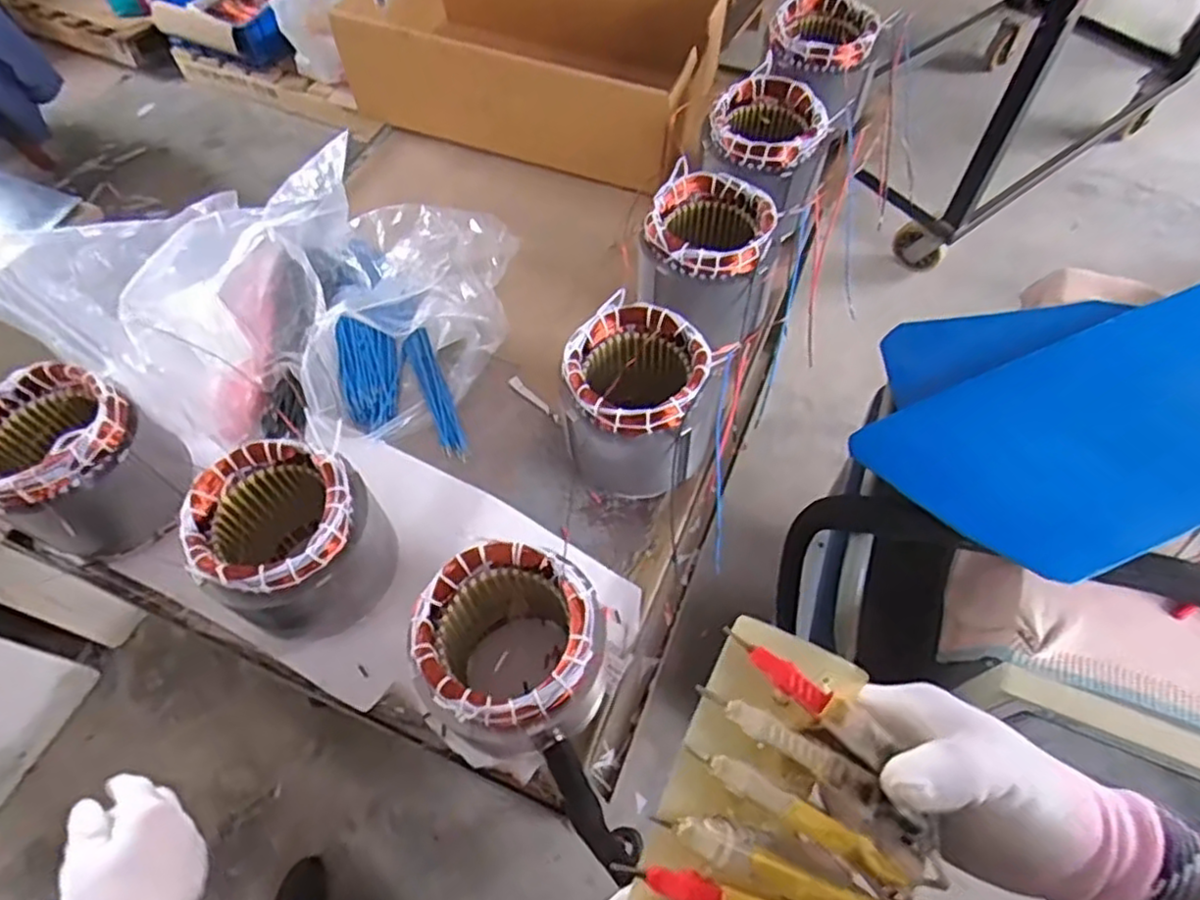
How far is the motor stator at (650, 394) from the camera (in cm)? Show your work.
Edges: (620, 288), (620, 498)
Actual size ≈ 21.8 cm
Size in pixels = 498 - 288 = 210 px
Focal length ≈ 700 px
Depth = focal length · actual size / size in pixels = 700 · 21.8 / 210 = 72.7 cm
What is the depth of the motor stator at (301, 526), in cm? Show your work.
Edges: (180, 541), (397, 541)
Actual size ≈ 20.0 cm
Size in pixels = 397 - 180 = 217 px
Depth = focal length · actual size / size in pixels = 700 · 20.0 / 217 = 64.5 cm
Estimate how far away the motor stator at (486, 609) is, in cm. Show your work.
Edges: (506, 540), (506, 758)
Actual size ≈ 18.4 cm
Size in pixels = 758 - 540 = 218 px
Depth = focal length · actual size / size in pixels = 700 · 18.4 / 218 = 59.1 cm
